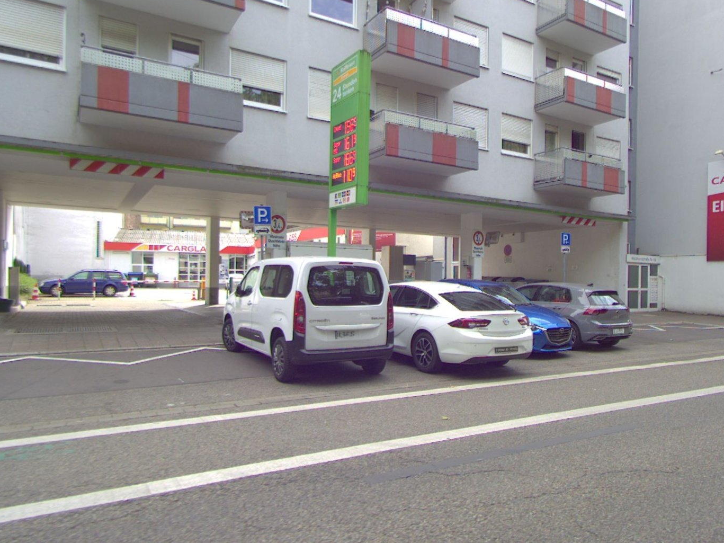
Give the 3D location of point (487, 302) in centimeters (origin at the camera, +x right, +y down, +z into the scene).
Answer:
(207, 49, 854)

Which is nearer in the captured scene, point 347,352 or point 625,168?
point 347,352

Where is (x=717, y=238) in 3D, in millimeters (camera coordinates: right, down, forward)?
(14769, -1324, 21290)

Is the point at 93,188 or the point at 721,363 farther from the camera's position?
the point at 93,188

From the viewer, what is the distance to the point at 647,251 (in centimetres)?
2330

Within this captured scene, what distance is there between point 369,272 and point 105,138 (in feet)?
26.5

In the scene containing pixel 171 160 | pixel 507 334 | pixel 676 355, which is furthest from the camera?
pixel 171 160

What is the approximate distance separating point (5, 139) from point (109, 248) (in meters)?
43.0

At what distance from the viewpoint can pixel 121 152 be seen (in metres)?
12.3

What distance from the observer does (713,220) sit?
21.5 meters

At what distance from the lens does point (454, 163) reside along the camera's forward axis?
53.5 feet

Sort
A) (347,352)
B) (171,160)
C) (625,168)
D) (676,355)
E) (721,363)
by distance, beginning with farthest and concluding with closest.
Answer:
(625,168), (171,160), (676,355), (721,363), (347,352)

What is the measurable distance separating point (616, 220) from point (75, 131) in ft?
66.3

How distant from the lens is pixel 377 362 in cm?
822

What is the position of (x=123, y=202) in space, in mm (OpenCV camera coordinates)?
(-8978, -2508, 19884)

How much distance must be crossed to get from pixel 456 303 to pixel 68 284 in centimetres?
2627

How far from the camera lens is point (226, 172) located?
1391 centimetres

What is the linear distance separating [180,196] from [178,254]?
159 feet

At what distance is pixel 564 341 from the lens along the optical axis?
10.7 meters

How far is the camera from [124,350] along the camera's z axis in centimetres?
948

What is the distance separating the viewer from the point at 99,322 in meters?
12.2

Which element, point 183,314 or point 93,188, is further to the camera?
point 93,188

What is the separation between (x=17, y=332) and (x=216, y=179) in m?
6.22
